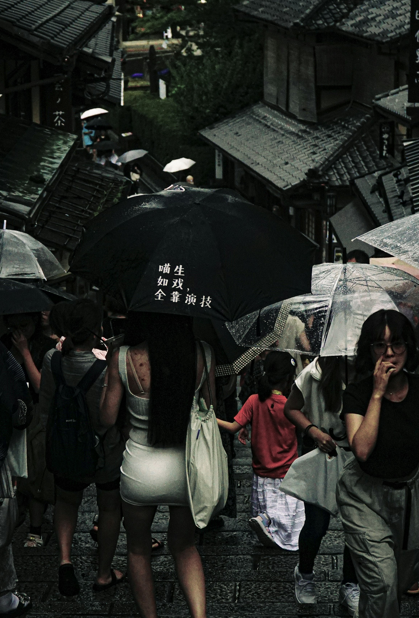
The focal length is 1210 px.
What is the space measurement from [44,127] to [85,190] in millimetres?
1536

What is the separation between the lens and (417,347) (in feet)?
18.9

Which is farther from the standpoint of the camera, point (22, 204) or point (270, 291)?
point (22, 204)

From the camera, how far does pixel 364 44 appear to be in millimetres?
28191

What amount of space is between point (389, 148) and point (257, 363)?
15.7m

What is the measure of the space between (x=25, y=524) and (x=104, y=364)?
242 centimetres

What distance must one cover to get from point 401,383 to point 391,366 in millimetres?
183

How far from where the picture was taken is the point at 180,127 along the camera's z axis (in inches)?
1507

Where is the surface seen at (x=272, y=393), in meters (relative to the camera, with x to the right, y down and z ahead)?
(0.43, 0.58, 8.34)

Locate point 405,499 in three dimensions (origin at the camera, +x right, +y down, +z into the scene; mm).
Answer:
(937, 912, 5822)

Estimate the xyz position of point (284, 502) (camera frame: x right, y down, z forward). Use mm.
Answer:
(511, 1316, 8243)

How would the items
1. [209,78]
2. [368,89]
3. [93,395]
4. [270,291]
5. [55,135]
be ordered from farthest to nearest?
[209,78]
[368,89]
[55,135]
[93,395]
[270,291]

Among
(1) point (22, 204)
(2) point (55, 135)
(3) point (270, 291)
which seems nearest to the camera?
(3) point (270, 291)

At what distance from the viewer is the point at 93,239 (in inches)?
238

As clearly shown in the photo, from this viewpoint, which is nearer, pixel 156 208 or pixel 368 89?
pixel 156 208

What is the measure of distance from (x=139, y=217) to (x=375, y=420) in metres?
1.51

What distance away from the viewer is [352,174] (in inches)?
1005

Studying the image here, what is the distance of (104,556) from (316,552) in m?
1.26

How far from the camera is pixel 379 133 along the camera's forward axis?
82.9 ft

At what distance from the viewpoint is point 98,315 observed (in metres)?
7.08

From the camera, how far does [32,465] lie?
7.90m

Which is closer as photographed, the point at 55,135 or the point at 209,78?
the point at 55,135

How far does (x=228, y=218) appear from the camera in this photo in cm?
589
